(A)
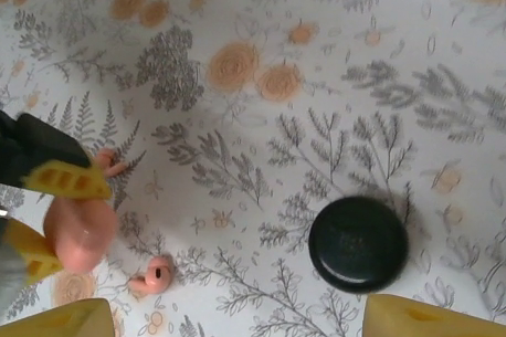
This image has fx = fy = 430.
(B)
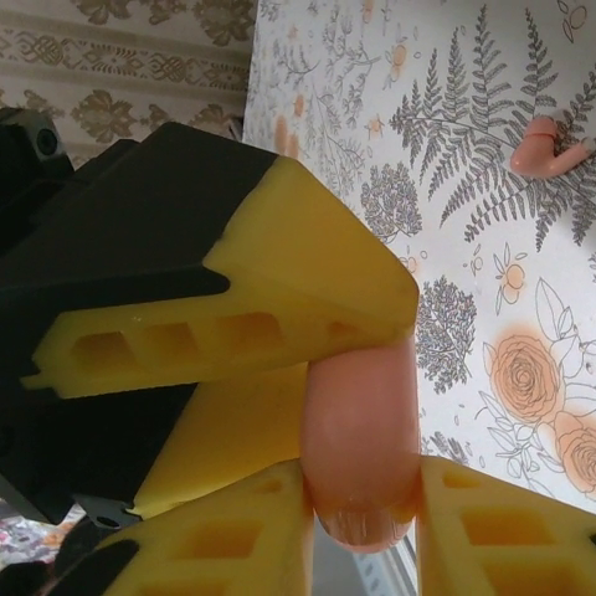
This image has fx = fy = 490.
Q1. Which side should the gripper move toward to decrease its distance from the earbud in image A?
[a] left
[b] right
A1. [a] left

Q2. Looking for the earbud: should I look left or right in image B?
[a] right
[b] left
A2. [a] right

